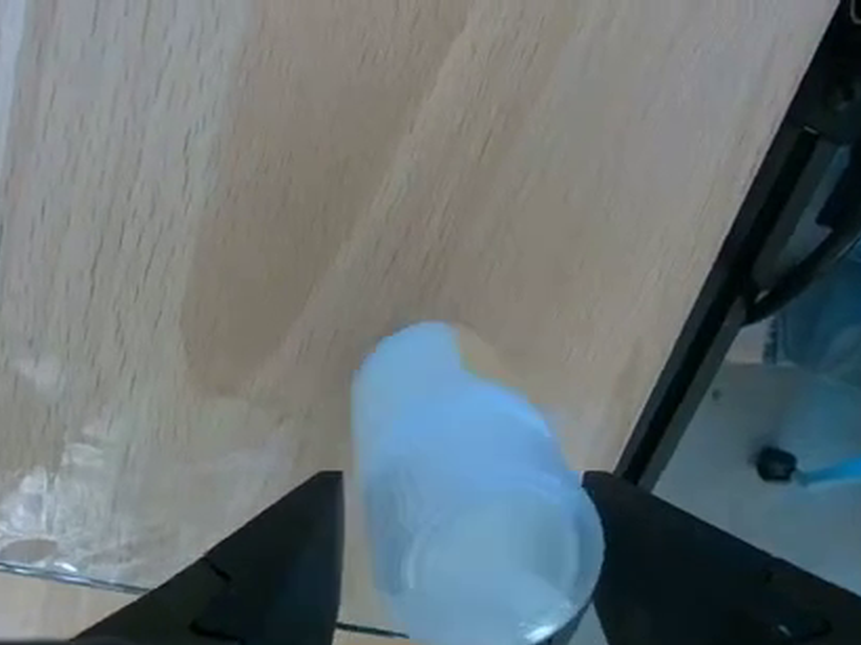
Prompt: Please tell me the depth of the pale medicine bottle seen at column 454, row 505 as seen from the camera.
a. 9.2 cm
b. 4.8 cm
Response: a

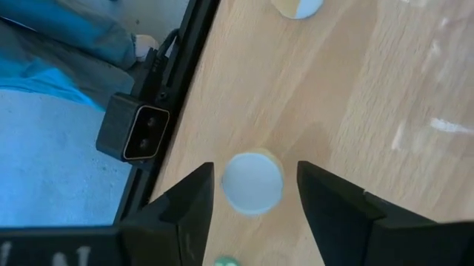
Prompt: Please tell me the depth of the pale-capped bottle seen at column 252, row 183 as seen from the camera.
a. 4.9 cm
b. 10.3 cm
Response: b

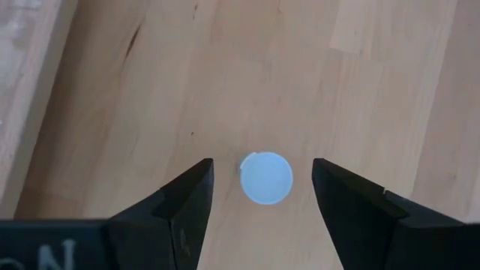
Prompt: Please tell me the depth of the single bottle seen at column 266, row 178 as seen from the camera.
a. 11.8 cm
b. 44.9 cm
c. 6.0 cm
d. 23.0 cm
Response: a

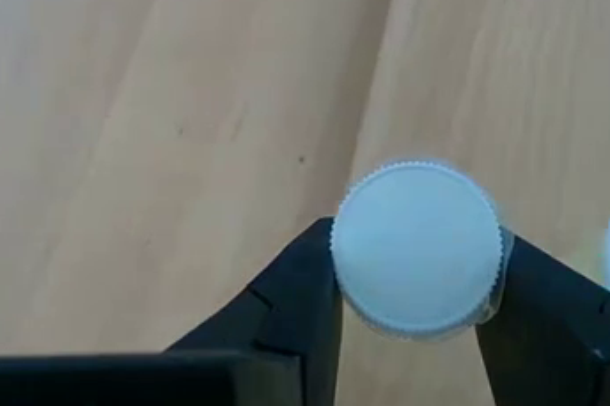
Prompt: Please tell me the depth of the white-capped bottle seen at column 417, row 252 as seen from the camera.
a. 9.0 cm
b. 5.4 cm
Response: a

